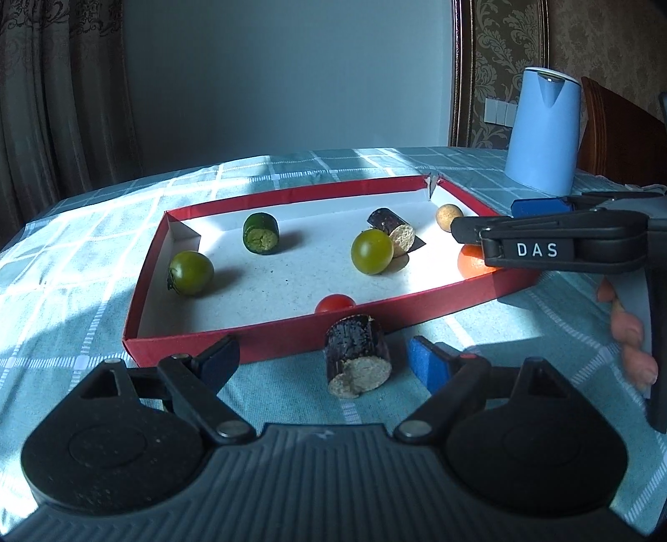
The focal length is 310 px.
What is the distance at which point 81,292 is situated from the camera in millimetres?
230

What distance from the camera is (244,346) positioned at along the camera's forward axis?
166mm

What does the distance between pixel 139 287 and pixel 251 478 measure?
0.188m

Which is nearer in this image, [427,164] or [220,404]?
[220,404]

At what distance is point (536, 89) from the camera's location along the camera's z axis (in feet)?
1.289

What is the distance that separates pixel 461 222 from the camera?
199mm

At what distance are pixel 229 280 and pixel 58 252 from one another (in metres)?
0.275

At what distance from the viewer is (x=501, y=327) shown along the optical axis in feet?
0.649

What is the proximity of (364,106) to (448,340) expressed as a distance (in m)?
1.032

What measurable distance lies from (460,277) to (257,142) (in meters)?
1.033

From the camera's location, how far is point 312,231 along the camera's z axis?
310 millimetres

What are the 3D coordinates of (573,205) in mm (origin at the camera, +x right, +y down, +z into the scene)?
(189, -45, 178)

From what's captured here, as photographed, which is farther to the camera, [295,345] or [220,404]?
[295,345]

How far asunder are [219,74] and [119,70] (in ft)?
1.450

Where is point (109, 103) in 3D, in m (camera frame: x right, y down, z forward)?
(-0.828, -0.615, 0.856)

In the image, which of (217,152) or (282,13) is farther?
(217,152)

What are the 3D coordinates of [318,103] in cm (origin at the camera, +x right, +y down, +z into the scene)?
(-2.6, -57.8, 101.1)

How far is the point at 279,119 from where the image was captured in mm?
1043

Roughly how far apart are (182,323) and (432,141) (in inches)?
44.15

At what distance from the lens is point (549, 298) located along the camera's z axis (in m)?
0.219

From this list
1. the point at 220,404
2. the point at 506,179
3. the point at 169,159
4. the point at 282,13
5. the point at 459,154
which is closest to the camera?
the point at 220,404

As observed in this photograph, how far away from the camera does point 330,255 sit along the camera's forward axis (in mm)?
275

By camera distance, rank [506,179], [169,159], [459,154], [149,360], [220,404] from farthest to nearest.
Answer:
[169,159] → [459,154] → [506,179] → [149,360] → [220,404]
